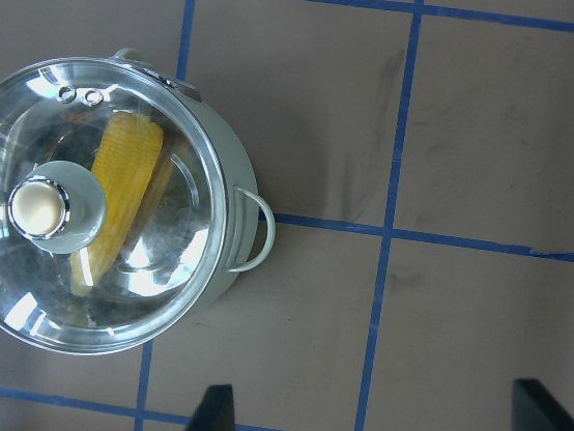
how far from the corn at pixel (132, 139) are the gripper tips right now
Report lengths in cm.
Approximately 35 cm
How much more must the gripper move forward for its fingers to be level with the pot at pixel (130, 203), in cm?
Approximately 29 cm
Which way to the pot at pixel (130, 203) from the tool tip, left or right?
Left
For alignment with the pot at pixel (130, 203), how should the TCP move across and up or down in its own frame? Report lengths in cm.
Left: 20 cm and up: 4 cm
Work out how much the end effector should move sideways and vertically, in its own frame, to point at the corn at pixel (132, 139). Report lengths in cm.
Left: 19 cm and up: 10 cm
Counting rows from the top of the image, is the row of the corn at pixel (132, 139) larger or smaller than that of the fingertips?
Smaller
